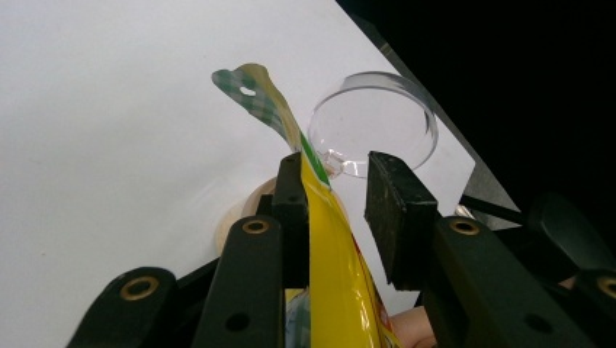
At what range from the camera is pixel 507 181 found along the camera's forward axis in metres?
1.30

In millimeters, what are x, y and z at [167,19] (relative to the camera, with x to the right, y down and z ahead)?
(-141, -155, 314)

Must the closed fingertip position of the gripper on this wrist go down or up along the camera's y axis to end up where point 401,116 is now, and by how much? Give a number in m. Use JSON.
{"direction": "up", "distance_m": 0.036}

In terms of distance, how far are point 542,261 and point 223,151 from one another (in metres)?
0.40

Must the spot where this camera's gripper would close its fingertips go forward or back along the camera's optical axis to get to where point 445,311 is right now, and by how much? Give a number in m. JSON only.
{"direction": "back", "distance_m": 0.040}

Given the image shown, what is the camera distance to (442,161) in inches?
17.74

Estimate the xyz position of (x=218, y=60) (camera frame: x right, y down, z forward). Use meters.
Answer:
(-0.093, -0.119, 0.328)

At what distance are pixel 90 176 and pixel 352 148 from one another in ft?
0.66

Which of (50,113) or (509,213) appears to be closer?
(50,113)

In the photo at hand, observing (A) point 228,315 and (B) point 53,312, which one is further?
(B) point 53,312

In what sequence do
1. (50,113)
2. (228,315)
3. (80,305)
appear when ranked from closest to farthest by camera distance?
1. (228,315)
2. (80,305)
3. (50,113)

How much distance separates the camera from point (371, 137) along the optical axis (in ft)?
0.69

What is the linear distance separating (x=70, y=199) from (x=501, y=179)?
146.4 cm

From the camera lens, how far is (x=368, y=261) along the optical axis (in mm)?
343

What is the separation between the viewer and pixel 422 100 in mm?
172

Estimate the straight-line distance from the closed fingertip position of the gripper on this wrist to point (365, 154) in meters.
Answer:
0.12

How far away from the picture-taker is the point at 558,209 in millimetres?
385

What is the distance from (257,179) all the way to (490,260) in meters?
0.26

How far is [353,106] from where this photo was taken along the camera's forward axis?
0.624 ft

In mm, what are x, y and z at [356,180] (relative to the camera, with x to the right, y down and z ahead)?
(56, 7, 367)

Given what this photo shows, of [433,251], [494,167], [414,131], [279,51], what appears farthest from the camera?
[494,167]

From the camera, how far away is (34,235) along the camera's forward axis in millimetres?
217

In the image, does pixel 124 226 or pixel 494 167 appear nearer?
pixel 124 226

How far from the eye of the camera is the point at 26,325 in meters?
0.20

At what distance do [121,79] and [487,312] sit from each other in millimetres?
315

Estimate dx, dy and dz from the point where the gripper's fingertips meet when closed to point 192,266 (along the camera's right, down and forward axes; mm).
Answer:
(-105, 74, 148)

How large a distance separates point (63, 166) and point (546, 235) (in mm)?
487
